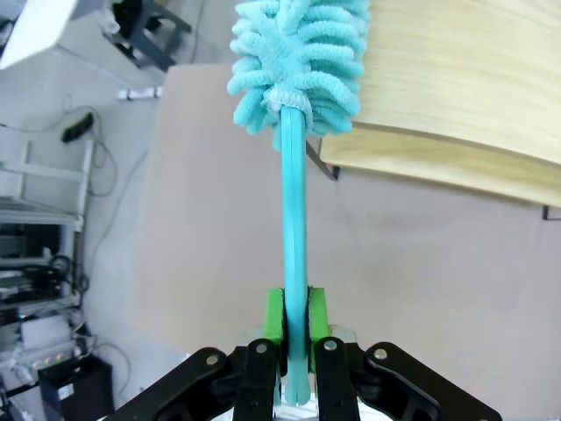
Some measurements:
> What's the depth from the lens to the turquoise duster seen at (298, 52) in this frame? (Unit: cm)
12.9 centimetres
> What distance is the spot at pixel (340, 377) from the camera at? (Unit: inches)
3.5 inches
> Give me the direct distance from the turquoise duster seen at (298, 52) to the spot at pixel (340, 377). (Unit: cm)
13.0 centimetres
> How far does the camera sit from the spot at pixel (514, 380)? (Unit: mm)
434 millimetres
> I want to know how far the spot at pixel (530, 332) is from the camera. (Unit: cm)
43.2 centimetres
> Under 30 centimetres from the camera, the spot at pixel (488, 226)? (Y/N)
N
